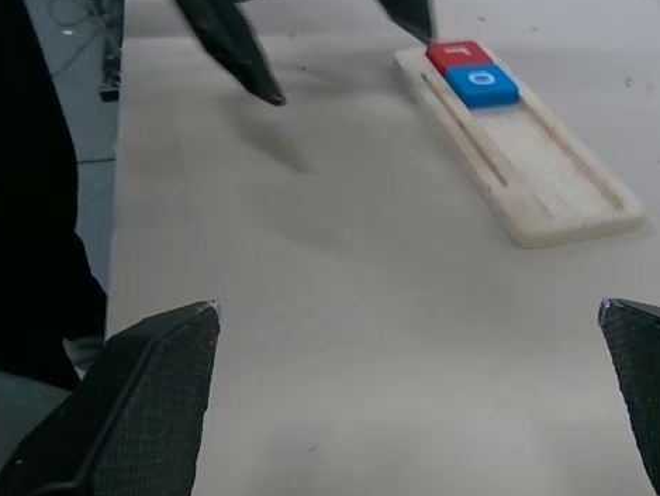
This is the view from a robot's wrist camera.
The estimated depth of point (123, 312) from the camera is 18.9 cm.
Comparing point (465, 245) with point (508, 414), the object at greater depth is point (465, 245).
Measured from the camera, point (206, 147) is 25.8 cm away.
